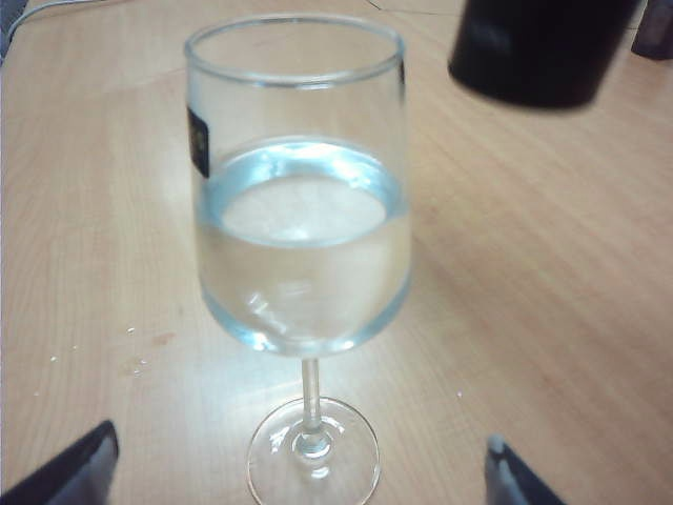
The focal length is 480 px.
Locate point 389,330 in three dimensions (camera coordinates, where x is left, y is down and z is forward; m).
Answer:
(-0.031, 0.055, 0.339)

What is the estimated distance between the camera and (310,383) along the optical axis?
0.221 meters

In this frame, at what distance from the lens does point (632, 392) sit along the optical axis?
30.4cm

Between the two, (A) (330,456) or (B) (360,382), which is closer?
(A) (330,456)

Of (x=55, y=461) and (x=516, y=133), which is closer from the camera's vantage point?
(x=55, y=461)

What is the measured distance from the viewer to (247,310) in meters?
0.144

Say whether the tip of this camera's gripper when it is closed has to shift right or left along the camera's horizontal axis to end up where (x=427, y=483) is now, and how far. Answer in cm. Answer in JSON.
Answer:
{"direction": "right", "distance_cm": 5.3}

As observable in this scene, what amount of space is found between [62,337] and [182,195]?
0.181m

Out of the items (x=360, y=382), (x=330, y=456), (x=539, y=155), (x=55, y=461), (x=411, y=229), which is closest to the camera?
(x=55, y=461)

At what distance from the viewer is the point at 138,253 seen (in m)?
0.397

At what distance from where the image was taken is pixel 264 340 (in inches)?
5.83

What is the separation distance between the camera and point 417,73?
73.2 cm

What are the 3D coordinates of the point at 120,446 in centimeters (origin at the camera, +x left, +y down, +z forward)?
(12.6, 10.8, 26.9)

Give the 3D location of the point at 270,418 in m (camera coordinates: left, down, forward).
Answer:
(0.044, 0.097, 0.283)

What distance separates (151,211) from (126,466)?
0.244 metres

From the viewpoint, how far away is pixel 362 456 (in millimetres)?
266

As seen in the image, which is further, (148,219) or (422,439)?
(148,219)

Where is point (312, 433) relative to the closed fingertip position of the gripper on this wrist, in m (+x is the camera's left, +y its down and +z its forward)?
(0.008, 0.060, 0.166)

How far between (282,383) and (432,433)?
0.097 m

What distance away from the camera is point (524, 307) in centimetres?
35.9

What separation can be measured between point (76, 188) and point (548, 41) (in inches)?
17.54

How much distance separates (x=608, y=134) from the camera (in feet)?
1.923

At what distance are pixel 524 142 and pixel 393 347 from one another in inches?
14.03

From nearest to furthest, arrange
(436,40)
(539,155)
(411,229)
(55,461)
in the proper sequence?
(55,461)
(411,229)
(539,155)
(436,40)

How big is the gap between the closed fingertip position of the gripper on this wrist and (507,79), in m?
0.156

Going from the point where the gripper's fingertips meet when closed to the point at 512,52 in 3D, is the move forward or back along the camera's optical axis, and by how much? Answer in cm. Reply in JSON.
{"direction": "forward", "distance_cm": 8.5}

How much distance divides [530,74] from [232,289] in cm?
13.5
